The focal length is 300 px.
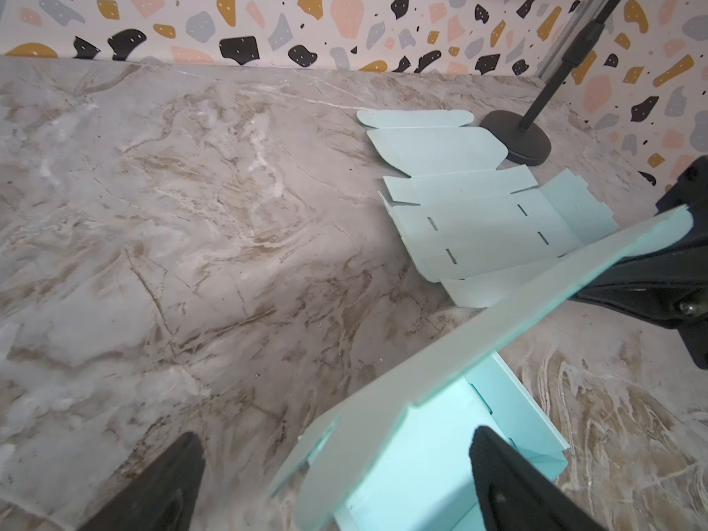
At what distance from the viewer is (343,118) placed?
0.43 meters

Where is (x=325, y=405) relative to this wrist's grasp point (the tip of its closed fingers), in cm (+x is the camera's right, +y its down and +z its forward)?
(-1.6, 4.6, 13.2)

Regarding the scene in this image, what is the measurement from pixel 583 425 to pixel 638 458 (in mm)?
50

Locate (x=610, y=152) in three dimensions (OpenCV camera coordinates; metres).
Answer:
(0.458, -0.188, 0.578)

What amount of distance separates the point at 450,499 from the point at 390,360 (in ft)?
0.32

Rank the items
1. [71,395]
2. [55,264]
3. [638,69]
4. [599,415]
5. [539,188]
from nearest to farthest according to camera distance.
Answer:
[71,395]
[55,264]
[599,415]
[539,188]
[638,69]

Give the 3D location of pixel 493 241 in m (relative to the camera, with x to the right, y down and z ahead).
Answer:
(0.164, -0.025, 0.367)

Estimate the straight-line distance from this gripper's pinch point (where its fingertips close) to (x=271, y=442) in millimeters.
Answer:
136

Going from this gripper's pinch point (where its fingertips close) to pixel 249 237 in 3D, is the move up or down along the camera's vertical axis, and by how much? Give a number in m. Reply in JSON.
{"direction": "up", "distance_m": 0.079}

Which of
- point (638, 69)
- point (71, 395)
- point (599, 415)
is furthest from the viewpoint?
point (638, 69)

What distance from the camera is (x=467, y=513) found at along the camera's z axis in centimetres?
20.7

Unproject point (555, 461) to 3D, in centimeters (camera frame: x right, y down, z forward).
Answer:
(14.8, 13.6, 22.5)

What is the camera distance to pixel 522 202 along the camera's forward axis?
41.8 centimetres

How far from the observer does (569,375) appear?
0.30 meters

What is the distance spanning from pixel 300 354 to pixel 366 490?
0.10m

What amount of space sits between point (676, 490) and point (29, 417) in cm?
49.4

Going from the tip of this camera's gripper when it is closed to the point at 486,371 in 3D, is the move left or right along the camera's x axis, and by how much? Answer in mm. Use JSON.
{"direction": "right", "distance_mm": 113}

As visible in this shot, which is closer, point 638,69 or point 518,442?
point 518,442

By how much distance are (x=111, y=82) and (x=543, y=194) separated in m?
0.57

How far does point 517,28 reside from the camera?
2.058ft

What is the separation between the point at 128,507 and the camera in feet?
0.20

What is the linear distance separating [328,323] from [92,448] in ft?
0.58

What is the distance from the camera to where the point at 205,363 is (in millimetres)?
217

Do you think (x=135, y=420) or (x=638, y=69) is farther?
(x=638, y=69)

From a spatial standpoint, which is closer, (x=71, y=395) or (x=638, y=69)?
(x=71, y=395)

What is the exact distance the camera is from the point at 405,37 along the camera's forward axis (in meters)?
0.55

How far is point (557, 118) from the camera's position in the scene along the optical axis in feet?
1.98
